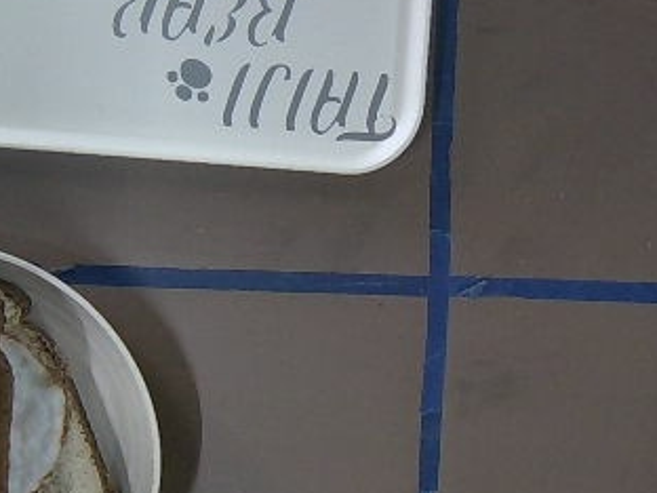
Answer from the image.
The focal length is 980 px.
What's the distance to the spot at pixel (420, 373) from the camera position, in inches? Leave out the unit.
18.4
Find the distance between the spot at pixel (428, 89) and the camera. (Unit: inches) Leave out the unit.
18.2
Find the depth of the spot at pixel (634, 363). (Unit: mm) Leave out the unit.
461
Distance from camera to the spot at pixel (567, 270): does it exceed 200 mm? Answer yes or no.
Yes.
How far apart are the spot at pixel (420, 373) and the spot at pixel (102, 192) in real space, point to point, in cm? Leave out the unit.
17.3
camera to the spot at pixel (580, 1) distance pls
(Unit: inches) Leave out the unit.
18.0
